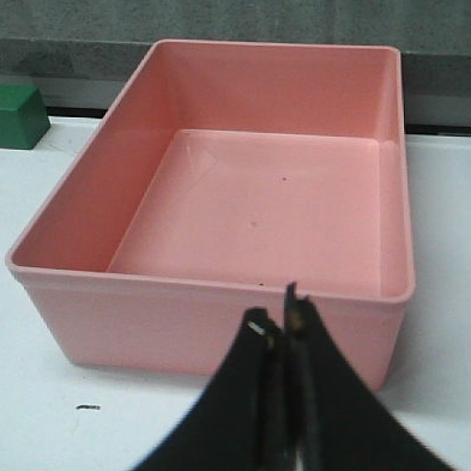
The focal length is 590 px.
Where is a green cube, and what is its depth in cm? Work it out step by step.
Location: (12, 116)
Edge pixels: (11, 85), (11, 148)
Apparent size = 148 - 85 = 63 px
True size: about 6.5 cm
Distance from the camera = focal length * true size / apparent size = 590 * 6.5 / 63 = 60.9 cm
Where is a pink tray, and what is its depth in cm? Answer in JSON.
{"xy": [239, 174], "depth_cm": 57.4}
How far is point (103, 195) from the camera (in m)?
0.470
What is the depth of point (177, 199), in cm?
54.5
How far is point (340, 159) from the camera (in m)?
0.587
